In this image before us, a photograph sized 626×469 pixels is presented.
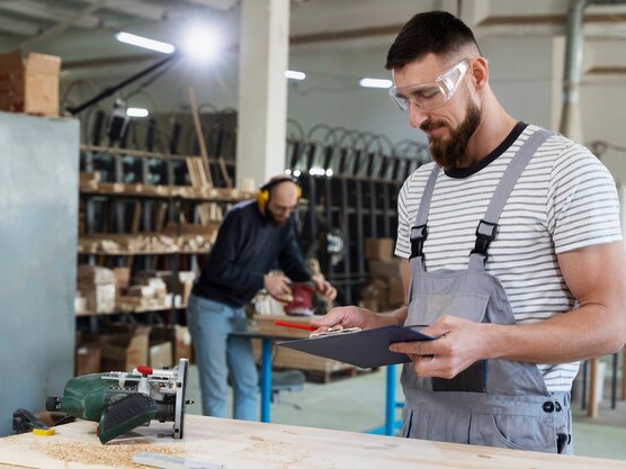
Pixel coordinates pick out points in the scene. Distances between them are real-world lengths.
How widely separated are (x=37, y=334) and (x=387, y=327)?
336 cm

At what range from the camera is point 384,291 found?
9.54m

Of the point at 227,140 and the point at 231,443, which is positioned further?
the point at 227,140

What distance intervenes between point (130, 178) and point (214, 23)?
9.27 ft

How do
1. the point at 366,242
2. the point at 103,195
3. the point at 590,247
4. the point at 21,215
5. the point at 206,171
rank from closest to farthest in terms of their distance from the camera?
the point at 590,247
the point at 21,215
the point at 103,195
the point at 206,171
the point at 366,242

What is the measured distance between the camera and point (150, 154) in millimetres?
8431

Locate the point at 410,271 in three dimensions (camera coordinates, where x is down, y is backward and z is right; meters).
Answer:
(0.08, -2.01, 0.22)

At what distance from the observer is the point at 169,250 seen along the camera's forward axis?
22.5ft

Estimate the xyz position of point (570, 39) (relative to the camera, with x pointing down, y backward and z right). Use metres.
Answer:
(-2.03, -9.24, 2.68)

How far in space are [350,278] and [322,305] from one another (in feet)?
16.6

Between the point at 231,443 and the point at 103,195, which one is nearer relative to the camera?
the point at 231,443

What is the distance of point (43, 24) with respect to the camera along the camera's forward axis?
39.3 feet

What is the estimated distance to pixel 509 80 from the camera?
11.4 meters

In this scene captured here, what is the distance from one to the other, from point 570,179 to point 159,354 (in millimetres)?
5613

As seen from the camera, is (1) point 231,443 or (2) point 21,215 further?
(2) point 21,215

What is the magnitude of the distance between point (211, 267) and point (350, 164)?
7.86 meters

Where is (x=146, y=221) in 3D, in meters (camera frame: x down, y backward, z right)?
(-0.13, -8.32, -1.55)

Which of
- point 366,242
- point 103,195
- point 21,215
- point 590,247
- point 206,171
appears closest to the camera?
point 590,247

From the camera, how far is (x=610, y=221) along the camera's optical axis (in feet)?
5.38

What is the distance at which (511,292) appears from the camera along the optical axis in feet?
5.73

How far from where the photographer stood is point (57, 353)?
15.0 ft

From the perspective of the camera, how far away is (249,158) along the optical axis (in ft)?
23.9

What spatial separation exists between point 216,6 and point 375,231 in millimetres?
3232
